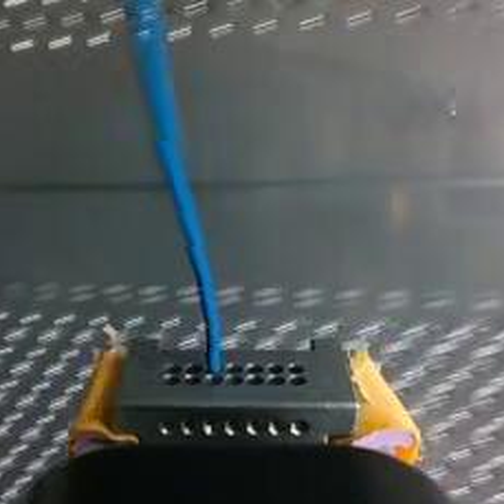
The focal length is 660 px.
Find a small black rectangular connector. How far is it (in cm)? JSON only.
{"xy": [280, 401], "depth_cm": 10.8}
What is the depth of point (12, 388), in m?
0.373
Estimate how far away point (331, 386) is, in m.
0.112
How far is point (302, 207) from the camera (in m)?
0.307
